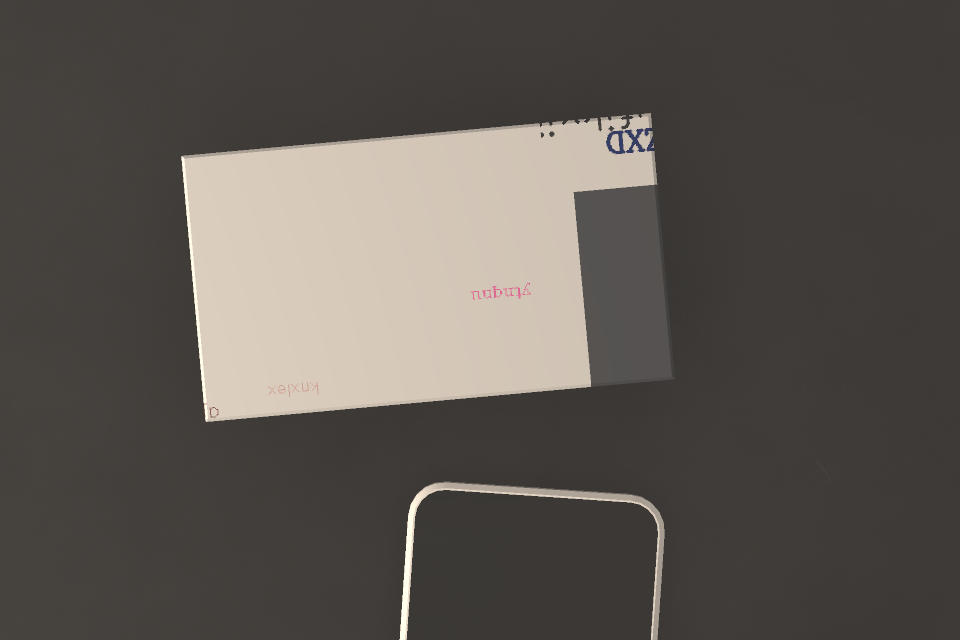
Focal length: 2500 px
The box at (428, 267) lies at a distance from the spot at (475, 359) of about 26 mm.
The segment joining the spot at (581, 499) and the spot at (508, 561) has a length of 27 mm.
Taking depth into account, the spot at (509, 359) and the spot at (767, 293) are 110 mm apart.
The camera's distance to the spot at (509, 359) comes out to 633 mm.
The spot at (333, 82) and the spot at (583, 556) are 152 mm apart.
